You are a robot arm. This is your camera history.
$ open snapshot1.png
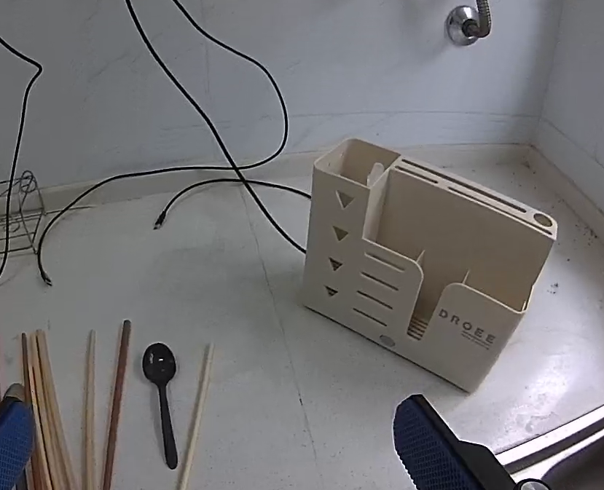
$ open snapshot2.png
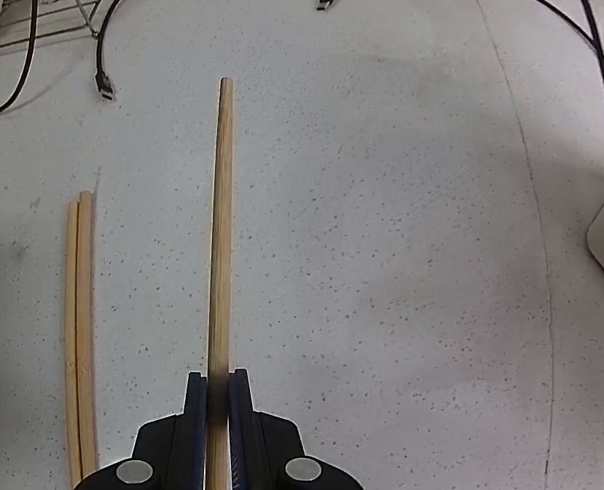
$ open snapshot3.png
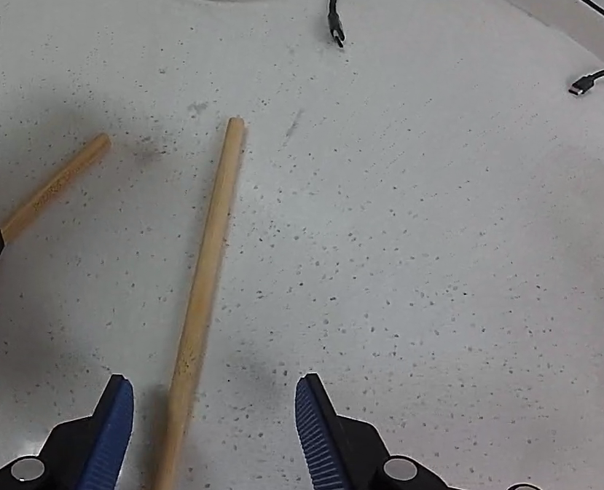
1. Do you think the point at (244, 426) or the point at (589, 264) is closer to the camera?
The point at (244, 426)
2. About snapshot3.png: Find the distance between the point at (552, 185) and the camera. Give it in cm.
About 19.9 centimetres
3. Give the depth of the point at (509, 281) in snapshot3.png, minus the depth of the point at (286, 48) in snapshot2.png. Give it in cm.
-10.7 centimetres
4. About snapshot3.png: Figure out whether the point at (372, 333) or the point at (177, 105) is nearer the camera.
The point at (372, 333)
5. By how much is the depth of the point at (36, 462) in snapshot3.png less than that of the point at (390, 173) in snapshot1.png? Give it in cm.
32.0 centimetres
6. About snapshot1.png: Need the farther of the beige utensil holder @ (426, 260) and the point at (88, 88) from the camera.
The point at (88, 88)
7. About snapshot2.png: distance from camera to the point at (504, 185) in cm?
About 23.5 centimetres
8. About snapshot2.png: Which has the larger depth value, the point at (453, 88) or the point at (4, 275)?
The point at (453, 88)
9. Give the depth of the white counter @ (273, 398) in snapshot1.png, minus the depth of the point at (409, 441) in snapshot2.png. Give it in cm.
20.7 centimetres
